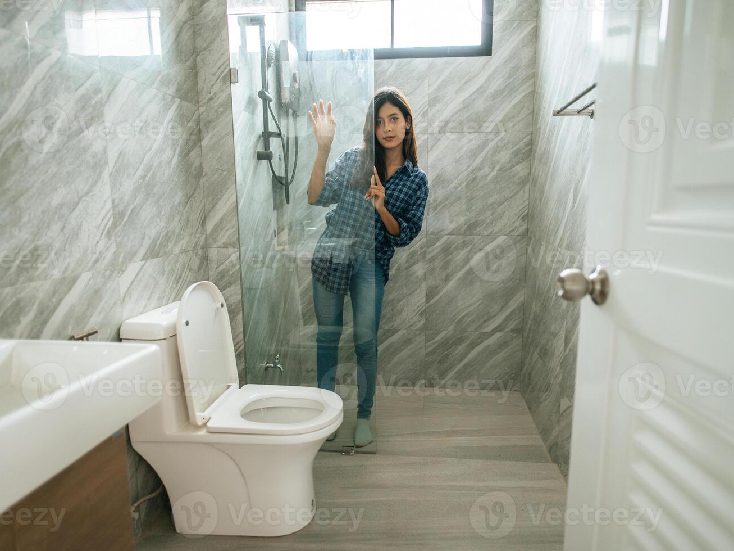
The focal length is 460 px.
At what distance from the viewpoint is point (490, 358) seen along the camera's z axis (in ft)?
9.10

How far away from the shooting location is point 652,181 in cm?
60

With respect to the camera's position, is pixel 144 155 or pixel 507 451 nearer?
pixel 144 155

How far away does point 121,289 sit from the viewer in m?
1.56

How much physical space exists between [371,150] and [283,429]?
1.19m

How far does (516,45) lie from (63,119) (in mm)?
2218

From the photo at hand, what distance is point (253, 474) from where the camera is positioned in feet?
5.25

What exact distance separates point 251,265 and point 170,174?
1.67ft

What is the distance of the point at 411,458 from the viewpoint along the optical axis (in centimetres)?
208

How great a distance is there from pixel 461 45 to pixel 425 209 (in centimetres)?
95

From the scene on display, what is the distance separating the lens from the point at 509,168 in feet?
8.55

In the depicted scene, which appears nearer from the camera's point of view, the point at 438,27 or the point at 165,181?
the point at 165,181

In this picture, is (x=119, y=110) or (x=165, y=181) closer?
(x=119, y=110)

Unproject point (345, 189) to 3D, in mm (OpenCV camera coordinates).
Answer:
(-91, -373, 1991)

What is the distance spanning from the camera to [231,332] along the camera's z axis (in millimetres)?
1992

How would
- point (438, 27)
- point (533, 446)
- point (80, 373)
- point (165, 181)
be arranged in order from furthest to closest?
point (438, 27) → point (533, 446) → point (165, 181) → point (80, 373)

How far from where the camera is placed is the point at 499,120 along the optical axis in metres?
2.57

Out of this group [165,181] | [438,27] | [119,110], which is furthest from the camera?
[438,27]

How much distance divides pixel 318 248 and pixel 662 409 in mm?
1600

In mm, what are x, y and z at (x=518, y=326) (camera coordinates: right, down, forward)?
(913, 309, 2717)

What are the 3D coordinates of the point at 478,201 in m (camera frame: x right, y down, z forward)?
(0.65, -0.44, 2.65)

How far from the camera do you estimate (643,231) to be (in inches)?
24.2

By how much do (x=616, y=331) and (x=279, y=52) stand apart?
1.76 meters
